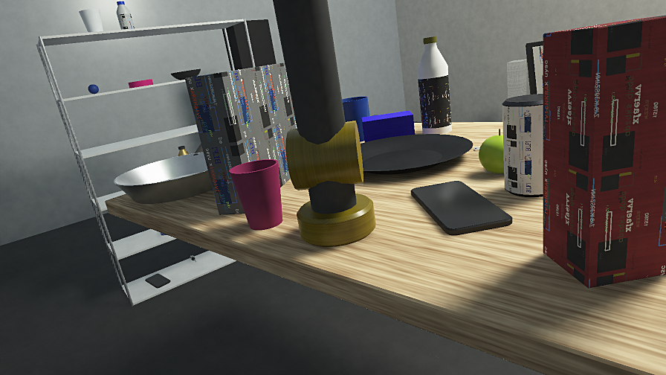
Determine whether the box at pixel (388,126) is positioned at a distance of less than 0.7 metres from the camera. (Y/N)
N
Determine whether the phone at pixel (459,208) is positioned at a distance of less than 0.9 metres from the camera. (Y/N)
Y
Determine whether the cup at pixel (259,192) is positioned at a distance of less than 0.99 metres from the camera. (Y/N)
Y
Determine whether pixel (271,352) is positioned at a distance of less than 1.1 metres from the camera. (Y/N)
N
Determine whether pixel (335,110) is positioned at a distance of less than 0.7 metres from the camera. (Y/N)
Y
Determine whether pixel (244,61) is positioned at a distance of less than 2 metres from the camera. (Y/N)
N
Could you estimate how far pixel (355,167) is from the camera (m)?
0.457 metres
When you look at this picture and think about how far things are from the camera, which would you say is nearer, pixel (259,47) or pixel (218,297)?
pixel (218,297)
